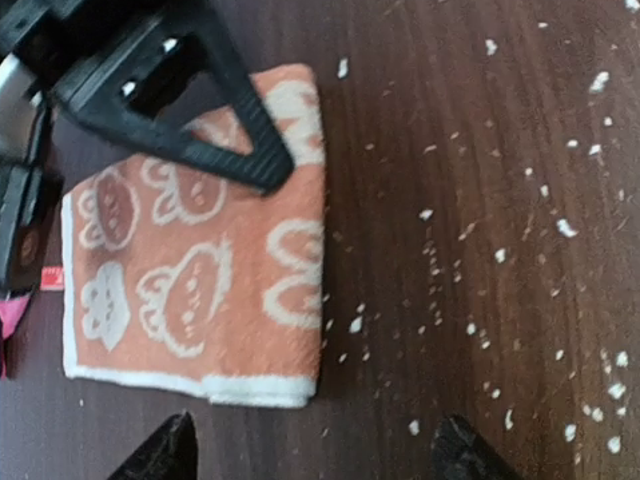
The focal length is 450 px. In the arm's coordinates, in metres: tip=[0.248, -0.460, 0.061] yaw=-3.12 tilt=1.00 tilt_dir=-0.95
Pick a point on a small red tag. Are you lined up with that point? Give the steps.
Small red tag: pixel (52, 274)
Where the gripper would land, going straight down: (416, 417)
Offset right in the image ~ -0.303 m
Offset up in the image ~ 0.075 m
Image right, in the arm's axes = (cos(yaw), sin(yaw)) = (cos(-3.12), sin(-3.12)) = (-1.000, -0.022)
Image up, in the arm's axes = (-sin(yaw), cos(yaw)) = (0.022, -1.000)
Move = offset right * image right + offset up * image up = -0.303 * (-1.000, -0.022) + 0.075 * (0.022, -1.000) = (0.305, -0.068) m
Target = tip + move = (0.248, -0.460) + (0.305, -0.068) = (0.553, -0.528) m
Length of the move = sqrt(0.305**2 + (-0.068)**2) = 0.312 m
Lined up (within 0.02 m)? 0.312 >= 0.02, so no
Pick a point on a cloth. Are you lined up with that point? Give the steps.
Cloth: pixel (193, 297)
Where the gripper would land, going straight down: (416, 417)
Offset right in the image ~ -0.095 m
Offset up in the image ~ 0.045 m
Image right, in the arm's axes = (cos(yaw), sin(yaw)) = (cos(-3.12), sin(-3.12)) = (-1.000, -0.022)
Image up, in the arm's axes = (-sin(yaw), cos(yaw)) = (0.022, -1.000)
Move = offset right * image right + offset up * image up = -0.095 * (-1.000, -0.022) + 0.045 * (0.022, -1.000) = (0.096, -0.043) m
Target = tip + move = (0.248, -0.460) + (0.096, -0.043) = (0.344, -0.503) m
Length of the move = sqrt(0.096**2 + (-0.043)**2) = 0.105 m
Lined up (within 0.02 m)? 0.105 >= 0.02, so no
